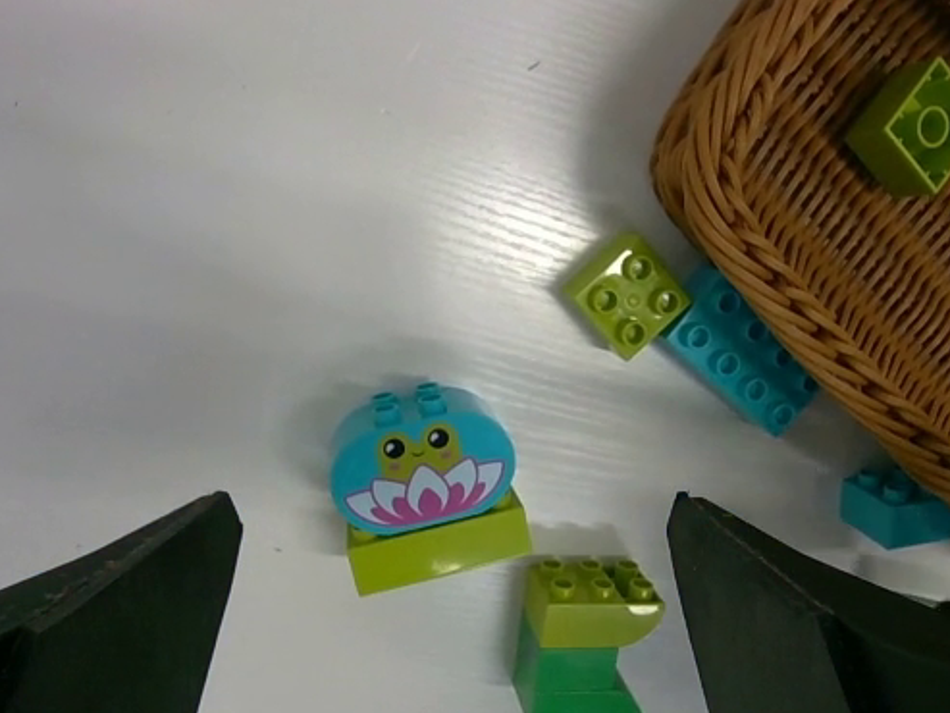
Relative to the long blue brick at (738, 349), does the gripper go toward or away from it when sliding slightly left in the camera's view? away from
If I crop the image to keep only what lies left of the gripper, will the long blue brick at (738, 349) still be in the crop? no
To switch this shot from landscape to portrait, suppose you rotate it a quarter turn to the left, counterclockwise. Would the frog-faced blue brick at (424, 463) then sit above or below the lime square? below
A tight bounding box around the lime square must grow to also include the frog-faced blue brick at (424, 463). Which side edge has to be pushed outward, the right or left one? left
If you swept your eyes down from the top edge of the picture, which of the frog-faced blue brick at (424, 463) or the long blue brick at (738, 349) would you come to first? the long blue brick
